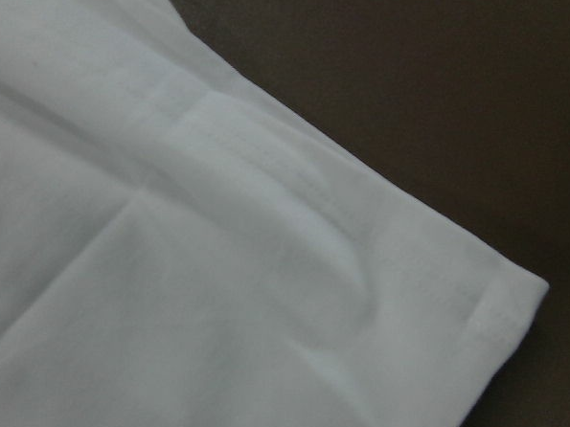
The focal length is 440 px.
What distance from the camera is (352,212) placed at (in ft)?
0.50

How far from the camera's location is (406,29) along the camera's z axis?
0.531 ft

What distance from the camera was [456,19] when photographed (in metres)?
0.16

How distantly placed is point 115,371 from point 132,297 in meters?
0.03

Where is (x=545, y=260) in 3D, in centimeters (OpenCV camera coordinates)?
(9.1, 1.7, 15.2)

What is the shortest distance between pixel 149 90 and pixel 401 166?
9.1 centimetres

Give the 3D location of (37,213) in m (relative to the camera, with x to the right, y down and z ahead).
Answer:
(-0.083, 0.000, 0.150)

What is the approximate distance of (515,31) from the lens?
0.529 ft

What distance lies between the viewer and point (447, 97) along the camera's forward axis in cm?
15.9

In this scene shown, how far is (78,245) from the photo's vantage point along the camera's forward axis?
14.9 cm

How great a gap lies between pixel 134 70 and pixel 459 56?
0.380 ft

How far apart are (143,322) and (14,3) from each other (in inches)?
4.75

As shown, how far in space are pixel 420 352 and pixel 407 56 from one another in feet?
0.34

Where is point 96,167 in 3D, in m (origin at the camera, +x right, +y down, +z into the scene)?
(-0.064, -0.016, 0.152)

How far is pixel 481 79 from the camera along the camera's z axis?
15.9 centimetres

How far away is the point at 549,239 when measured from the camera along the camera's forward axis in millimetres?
153

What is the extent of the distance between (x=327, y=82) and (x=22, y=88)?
0.10m

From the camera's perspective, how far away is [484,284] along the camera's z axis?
15.0 cm
